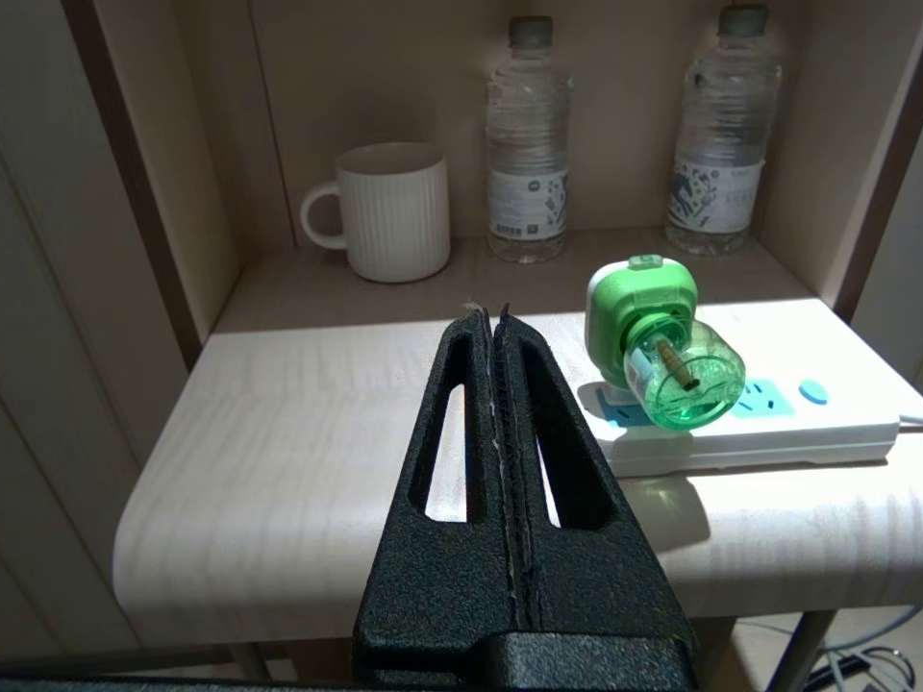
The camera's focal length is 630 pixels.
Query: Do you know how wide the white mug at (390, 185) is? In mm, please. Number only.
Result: 126
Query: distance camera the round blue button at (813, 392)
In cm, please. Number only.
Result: 33.4
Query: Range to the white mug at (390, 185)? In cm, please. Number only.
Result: 48.2
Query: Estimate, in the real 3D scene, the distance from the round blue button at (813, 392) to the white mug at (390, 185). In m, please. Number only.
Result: 0.319
